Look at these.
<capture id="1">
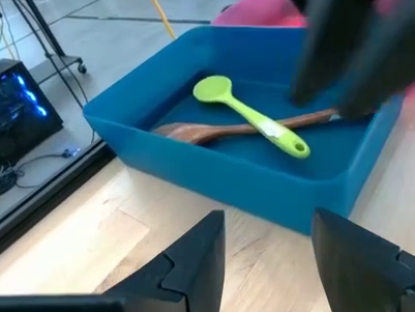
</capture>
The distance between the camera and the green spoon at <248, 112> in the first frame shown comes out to 32.5 centimetres.
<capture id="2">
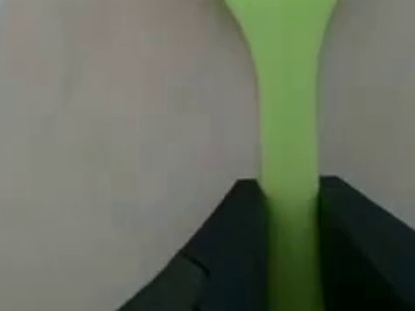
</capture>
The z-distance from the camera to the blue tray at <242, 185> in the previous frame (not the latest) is 22.7 centimetres.
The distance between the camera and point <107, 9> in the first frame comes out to 435.1 centimetres.
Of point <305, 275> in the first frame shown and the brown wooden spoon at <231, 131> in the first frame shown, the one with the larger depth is the brown wooden spoon at <231, 131> in the first frame shown.
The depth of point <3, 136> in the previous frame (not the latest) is 219.8 centimetres.
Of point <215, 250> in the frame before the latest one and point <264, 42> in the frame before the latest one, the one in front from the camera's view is point <215, 250> in the frame before the latest one.
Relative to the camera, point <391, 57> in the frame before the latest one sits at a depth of 11.7 centimetres.
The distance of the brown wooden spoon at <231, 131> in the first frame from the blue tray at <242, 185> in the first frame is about 10.8 centimetres.
